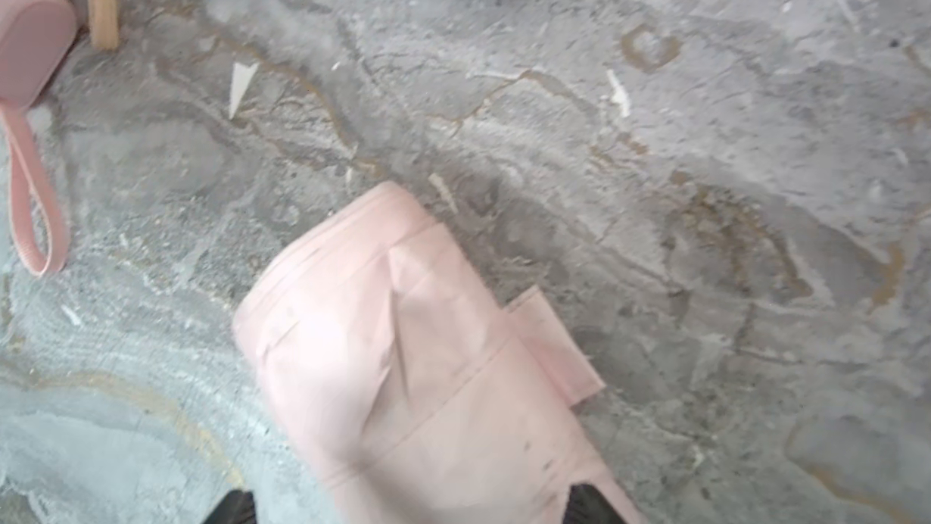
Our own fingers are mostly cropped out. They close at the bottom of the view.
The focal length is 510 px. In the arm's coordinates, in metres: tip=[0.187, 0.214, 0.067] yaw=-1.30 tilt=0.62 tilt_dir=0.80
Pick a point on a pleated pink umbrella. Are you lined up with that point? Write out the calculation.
Pleated pink umbrella: pixel (426, 380)
Spot straight below the gripper: (448, 479)
Error right in the image ≈ -0.005 m
Error up in the image ≈ 0.020 m
Image right, in the arm's axes = (cos(yaw), sin(yaw)) = (cos(-1.30), sin(-1.30)) = (0.267, -0.964)
Image up, in the arm's axes = (-sin(yaw), cos(yaw)) = (0.964, 0.267)
Move = error right × image right + error up × image up = -0.005 × (0.267, -0.964) + 0.020 × (0.964, 0.267) = (0.018, 0.010) m
Target = tip + move = (0.187, 0.214) + (0.018, 0.010) = (0.205, 0.224) m
Length of the move = √(0.018² + 0.010²) = 0.021 m
Lined up (within 0.02 m)? 0.021 ≥ 0.02, so no
